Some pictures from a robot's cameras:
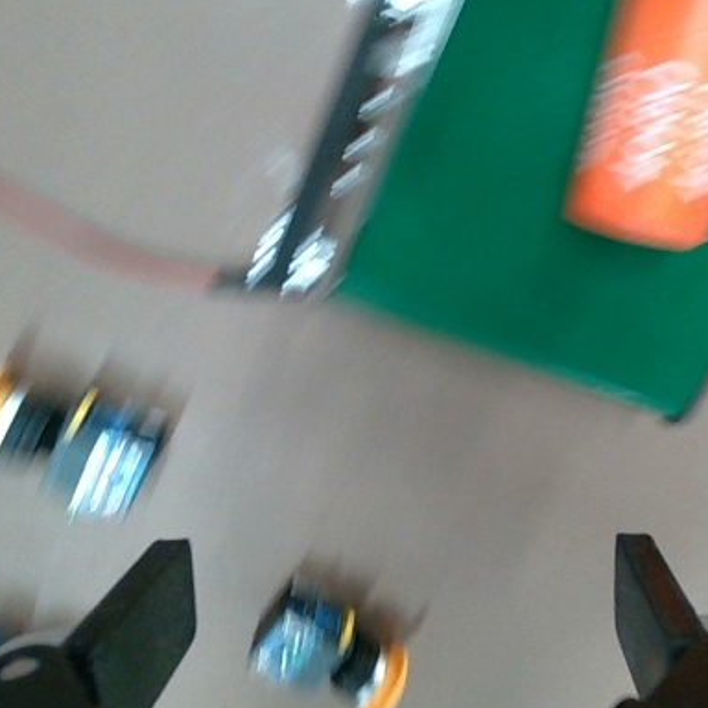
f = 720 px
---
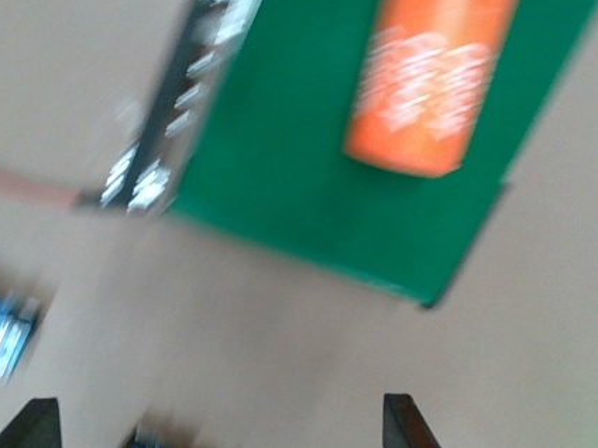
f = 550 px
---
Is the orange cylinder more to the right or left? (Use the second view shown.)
right
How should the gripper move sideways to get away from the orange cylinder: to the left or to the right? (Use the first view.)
left
